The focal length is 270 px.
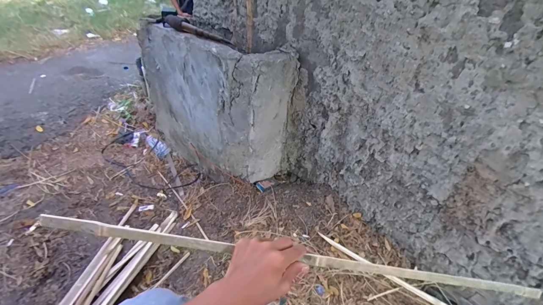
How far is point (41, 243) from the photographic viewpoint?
96.9cm

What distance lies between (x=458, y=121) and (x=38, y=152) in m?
1.724

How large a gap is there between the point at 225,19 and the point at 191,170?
688 millimetres

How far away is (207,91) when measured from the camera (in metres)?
0.964

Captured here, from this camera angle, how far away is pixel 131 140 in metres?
1.424

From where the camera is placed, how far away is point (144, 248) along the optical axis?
0.965 m

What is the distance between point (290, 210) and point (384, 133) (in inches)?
17.90

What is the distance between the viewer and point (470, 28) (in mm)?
634

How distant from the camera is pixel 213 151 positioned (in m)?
1.133

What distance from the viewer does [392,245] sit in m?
1.007

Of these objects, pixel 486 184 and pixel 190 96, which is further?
pixel 190 96

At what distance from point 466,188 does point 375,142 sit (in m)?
0.287

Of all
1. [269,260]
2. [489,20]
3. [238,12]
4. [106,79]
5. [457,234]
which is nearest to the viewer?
[269,260]

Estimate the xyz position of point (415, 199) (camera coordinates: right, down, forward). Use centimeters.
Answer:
(48.1, 15.7, 89.6)

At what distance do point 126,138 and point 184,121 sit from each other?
0.423m

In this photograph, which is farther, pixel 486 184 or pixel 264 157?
pixel 264 157

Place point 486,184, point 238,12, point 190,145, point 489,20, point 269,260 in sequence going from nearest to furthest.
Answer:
1. point 269,260
2. point 489,20
3. point 486,184
4. point 238,12
5. point 190,145

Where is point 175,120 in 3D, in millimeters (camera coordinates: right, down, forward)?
(-463, -154, 1302)

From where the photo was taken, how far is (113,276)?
89.1cm

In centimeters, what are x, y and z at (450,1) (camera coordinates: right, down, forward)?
(42.5, -36.0, 63.9)

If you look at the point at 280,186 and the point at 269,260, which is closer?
the point at 269,260

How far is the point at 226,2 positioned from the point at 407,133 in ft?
2.854

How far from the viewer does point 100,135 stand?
142.5 centimetres
